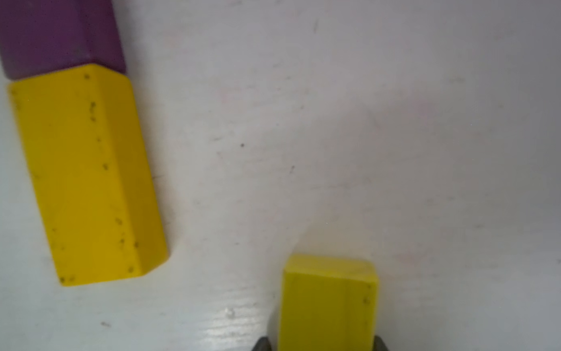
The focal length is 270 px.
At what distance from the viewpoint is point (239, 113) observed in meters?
0.083

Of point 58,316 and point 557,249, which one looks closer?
point 557,249

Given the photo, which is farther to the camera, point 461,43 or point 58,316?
point 58,316

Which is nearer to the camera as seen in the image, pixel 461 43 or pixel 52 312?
pixel 461 43

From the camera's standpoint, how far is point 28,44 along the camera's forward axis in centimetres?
7.9

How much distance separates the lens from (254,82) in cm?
8.1

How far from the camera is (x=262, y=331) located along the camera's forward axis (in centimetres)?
8.7

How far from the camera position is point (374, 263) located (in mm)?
79

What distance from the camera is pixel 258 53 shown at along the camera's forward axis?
8.1 centimetres

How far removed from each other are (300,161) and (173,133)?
0.126ft

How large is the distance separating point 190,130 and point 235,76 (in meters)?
0.020

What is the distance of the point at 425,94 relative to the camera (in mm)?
74

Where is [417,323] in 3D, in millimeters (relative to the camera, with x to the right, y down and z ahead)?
(44, 44, 79)

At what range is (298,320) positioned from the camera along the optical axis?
0.242 ft

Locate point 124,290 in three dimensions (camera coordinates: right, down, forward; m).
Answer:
(-0.050, 0.035, 0.093)

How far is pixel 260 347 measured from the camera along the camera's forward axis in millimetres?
83

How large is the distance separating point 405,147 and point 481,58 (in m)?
0.030

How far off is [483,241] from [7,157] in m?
0.148

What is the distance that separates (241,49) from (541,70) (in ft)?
0.275

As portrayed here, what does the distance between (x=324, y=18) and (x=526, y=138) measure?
0.215 ft

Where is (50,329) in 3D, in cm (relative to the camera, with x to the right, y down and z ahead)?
(-7.7, 4.9, 9.8)
